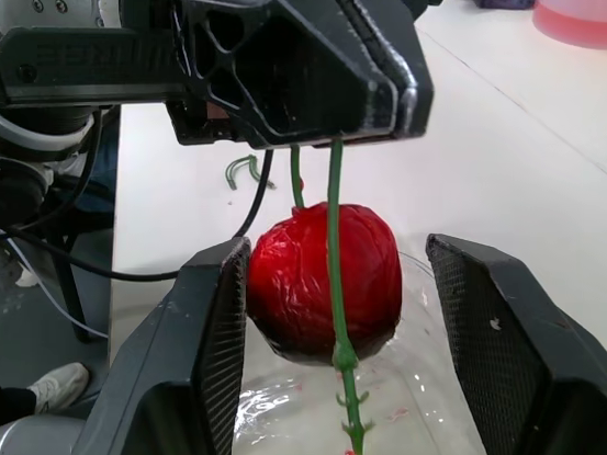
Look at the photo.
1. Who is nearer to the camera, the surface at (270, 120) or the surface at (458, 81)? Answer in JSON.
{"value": "surface at (270, 120)"}
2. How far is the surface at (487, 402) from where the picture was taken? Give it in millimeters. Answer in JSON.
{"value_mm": 72}
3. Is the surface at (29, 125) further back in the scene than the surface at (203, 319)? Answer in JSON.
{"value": true}
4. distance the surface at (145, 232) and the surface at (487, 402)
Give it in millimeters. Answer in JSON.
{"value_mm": 353}
